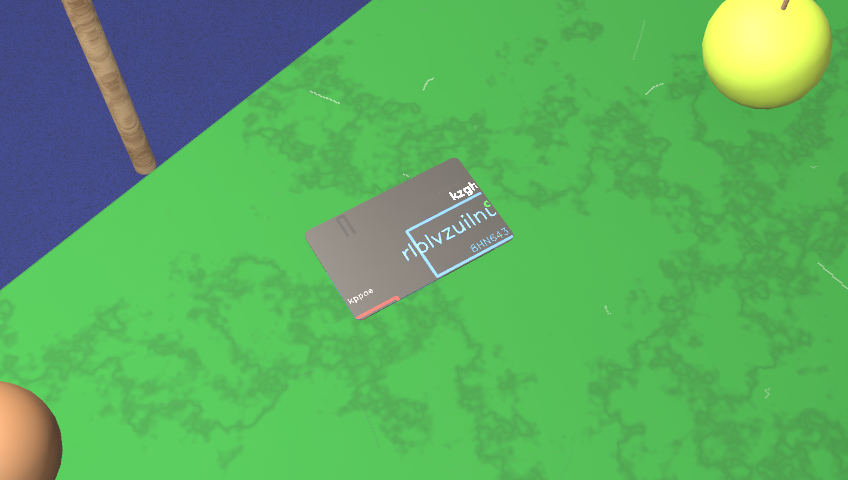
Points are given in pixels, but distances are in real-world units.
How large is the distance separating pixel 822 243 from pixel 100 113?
1089mm

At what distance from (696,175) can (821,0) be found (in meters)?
0.14

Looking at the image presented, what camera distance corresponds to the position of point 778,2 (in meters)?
0.50

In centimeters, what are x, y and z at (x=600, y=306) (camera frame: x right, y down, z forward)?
(8.1, 3.0, 48.2)

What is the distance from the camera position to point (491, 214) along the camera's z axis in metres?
0.51

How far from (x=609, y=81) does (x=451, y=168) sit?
9.9cm

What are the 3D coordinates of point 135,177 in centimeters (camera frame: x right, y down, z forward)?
(-36.6, -7.9, 133.3)

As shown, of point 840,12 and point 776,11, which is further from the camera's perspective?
point 840,12

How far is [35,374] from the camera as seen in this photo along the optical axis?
46.5 cm

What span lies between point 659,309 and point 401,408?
0.13 metres

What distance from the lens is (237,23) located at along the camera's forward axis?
4.779ft

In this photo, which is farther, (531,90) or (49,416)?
(531,90)

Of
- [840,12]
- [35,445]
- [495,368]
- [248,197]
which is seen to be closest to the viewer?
[35,445]

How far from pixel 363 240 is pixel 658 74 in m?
0.18

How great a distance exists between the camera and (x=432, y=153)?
523mm

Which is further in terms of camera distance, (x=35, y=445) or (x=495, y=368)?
(x=495, y=368)

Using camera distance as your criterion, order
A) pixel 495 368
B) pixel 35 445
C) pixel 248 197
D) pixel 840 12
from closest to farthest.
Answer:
pixel 35 445 → pixel 495 368 → pixel 248 197 → pixel 840 12

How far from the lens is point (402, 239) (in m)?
0.50

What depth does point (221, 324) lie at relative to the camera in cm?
47.7

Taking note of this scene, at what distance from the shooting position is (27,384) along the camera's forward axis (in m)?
0.46

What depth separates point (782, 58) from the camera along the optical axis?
49.2 centimetres

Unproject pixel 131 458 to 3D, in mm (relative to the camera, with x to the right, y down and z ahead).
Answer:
(-124, 93, 447)

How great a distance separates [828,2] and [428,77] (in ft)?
0.73
